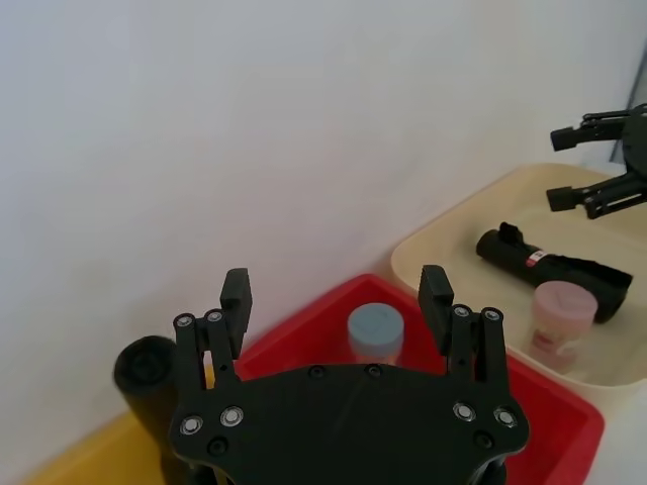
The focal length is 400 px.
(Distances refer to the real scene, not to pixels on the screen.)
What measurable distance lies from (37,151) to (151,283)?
0.374 ft

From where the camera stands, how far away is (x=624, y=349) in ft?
1.35

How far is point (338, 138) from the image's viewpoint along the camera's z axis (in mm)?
350

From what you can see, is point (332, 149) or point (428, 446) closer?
point (428, 446)

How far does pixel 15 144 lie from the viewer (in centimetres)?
20.7

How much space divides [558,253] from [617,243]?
0.276 feet

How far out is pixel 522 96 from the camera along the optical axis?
0.52 m

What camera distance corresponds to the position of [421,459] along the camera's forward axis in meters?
0.09

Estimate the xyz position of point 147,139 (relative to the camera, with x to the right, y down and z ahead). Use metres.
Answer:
(-0.110, -0.065, 0.249)

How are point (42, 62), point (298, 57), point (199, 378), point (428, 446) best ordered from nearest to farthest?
point (428, 446) → point (199, 378) → point (42, 62) → point (298, 57)

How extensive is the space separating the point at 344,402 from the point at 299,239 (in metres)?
0.27

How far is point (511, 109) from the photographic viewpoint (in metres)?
0.52

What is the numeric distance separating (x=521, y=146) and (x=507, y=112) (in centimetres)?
8.2

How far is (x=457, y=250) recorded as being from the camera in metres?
0.55

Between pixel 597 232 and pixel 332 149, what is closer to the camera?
pixel 332 149

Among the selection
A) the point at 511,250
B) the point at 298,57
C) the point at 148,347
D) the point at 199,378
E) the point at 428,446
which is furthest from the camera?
the point at 511,250

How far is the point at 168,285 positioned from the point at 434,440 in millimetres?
249

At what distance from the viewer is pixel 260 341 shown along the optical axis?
1.227ft

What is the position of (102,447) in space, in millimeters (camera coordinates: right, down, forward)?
(-166, 154, 298)

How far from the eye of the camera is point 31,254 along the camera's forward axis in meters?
0.23

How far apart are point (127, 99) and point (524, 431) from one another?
25.0 centimetres

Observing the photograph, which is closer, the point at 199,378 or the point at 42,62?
the point at 199,378

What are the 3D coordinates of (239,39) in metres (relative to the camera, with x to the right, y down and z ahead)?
(-0.055, -0.134, 0.261)
